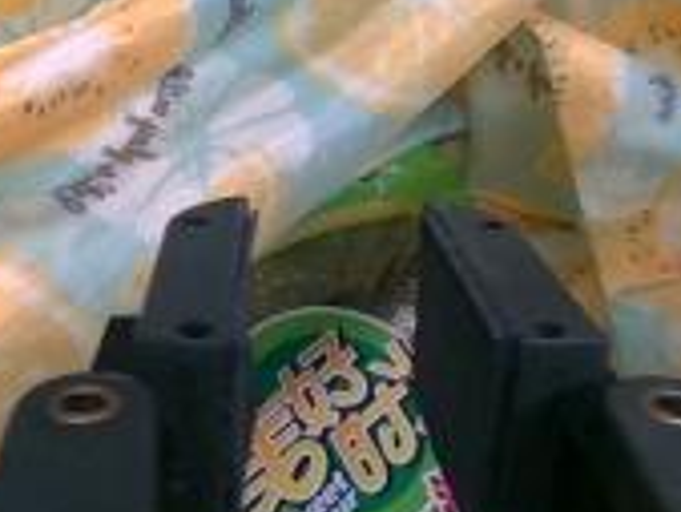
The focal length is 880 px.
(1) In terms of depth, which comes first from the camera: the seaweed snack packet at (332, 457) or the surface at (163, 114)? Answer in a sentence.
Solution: The closer one is the surface at (163, 114).
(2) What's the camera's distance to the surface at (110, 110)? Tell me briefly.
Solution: Estimated at 144 mm.
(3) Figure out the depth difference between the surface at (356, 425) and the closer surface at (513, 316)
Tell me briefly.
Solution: by 89 mm
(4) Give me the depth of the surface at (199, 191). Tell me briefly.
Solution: 142 mm.
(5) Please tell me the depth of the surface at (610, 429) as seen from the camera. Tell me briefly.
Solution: Roughly 78 mm from the viewpoint.
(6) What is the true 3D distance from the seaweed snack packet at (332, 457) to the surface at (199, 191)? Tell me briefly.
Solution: Best guess: 62 mm.
